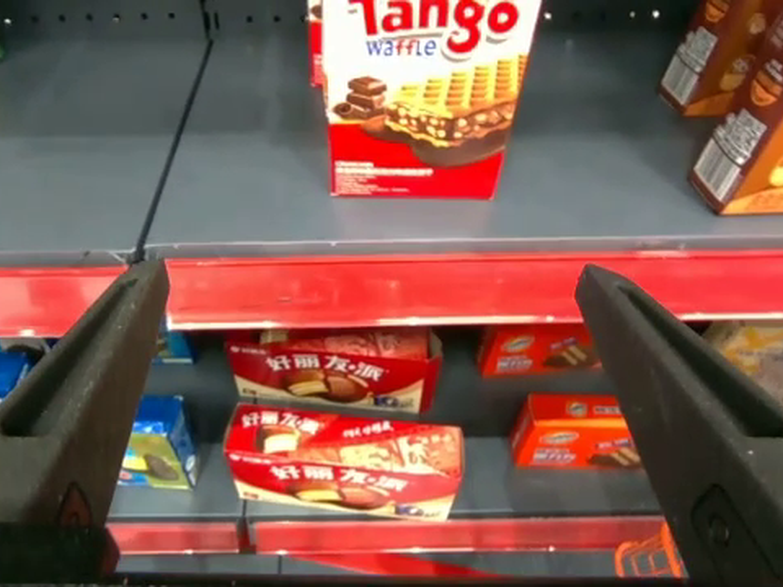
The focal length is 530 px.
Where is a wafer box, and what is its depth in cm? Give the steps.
Location: (426, 57)
Edges: (327, 99), (517, 99)
Apparent size = 517 - 327 = 190 px
Actual size: about 9.6 cm
Depth = focal length * actual size / apparent size = 530 * 9.6 / 190 = 26.8 cm
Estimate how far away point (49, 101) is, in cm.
39.8
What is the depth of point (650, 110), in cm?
37.8
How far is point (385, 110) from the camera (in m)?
0.274
